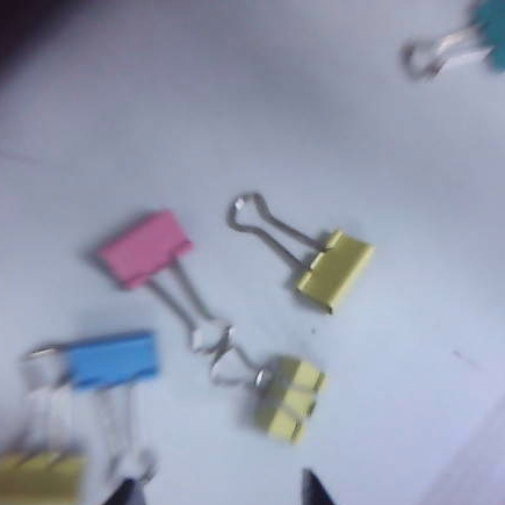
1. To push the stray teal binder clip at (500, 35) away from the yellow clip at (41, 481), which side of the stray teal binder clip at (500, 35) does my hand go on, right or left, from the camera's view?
Left.
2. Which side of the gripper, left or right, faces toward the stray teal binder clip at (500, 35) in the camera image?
Right.
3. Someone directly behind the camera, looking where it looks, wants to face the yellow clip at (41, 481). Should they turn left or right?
Left.
